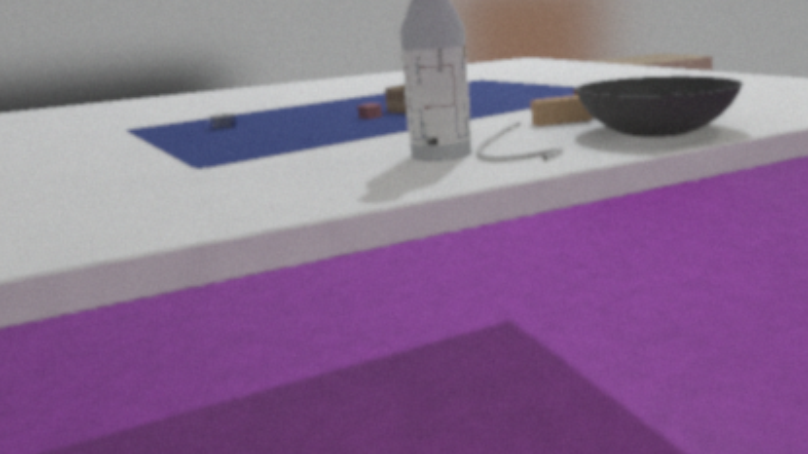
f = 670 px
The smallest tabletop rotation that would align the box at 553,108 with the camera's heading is 81 deg.
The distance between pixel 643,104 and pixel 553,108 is 0.153 m.
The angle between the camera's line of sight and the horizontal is 18 deg.
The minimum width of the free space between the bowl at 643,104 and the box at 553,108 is 0.019 m.
